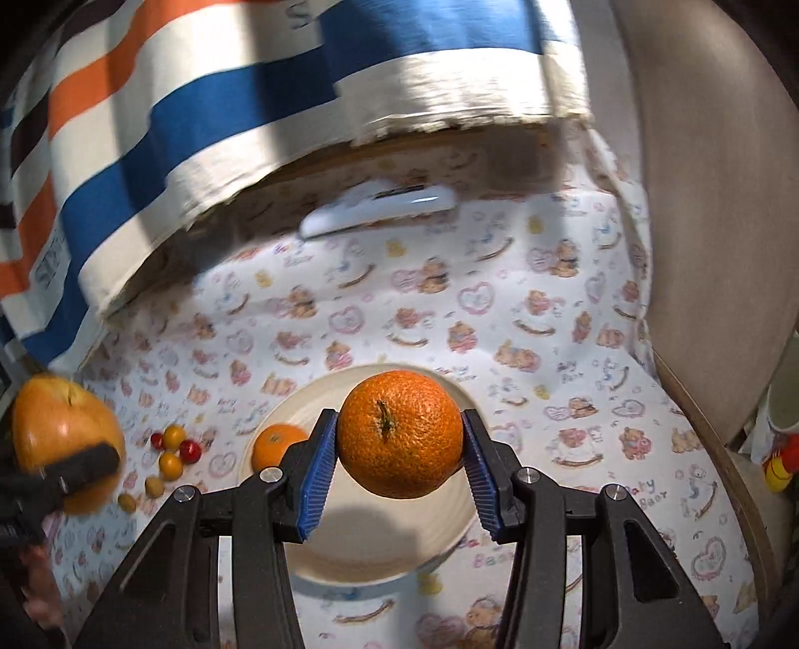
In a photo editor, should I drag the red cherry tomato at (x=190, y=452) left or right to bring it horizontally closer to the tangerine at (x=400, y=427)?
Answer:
right
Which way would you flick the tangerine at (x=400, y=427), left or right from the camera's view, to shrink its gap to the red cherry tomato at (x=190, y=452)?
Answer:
left
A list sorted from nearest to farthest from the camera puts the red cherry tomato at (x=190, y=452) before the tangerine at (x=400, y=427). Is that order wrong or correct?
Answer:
wrong
